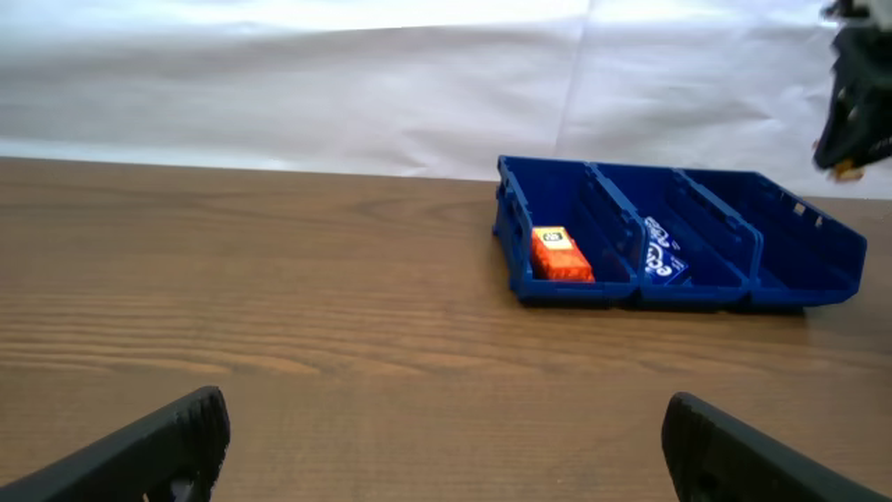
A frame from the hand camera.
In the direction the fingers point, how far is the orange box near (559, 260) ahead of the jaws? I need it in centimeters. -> 27.4 cm
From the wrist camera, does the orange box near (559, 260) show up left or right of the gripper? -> Right
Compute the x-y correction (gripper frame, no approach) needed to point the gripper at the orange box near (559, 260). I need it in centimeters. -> 8.6 cm right and 10.2 cm down
